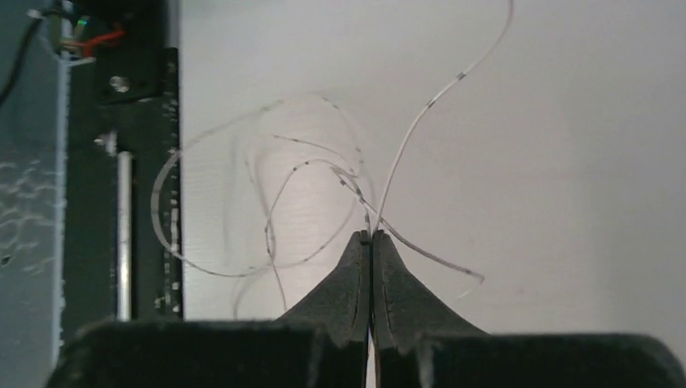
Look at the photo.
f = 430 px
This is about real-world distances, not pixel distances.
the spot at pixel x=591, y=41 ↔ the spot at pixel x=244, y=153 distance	267mm
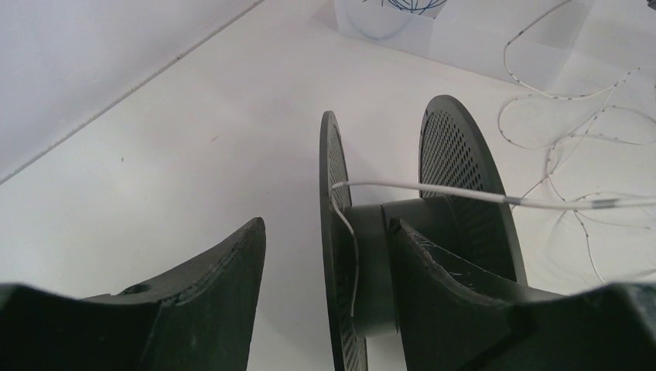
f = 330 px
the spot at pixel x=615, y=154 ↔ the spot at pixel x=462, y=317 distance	371mm
